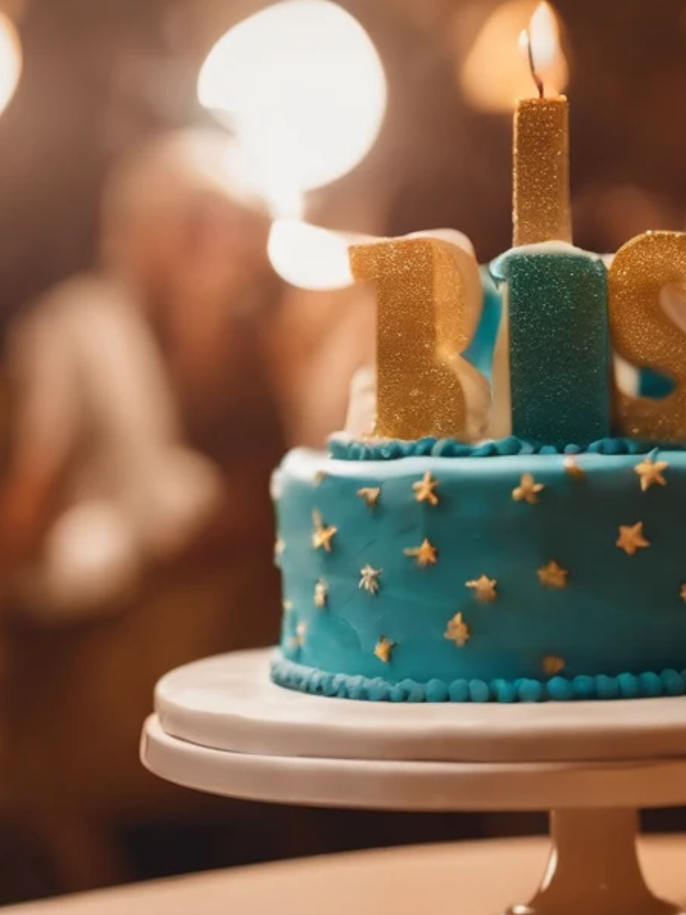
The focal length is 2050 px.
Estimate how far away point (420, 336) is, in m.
1.997
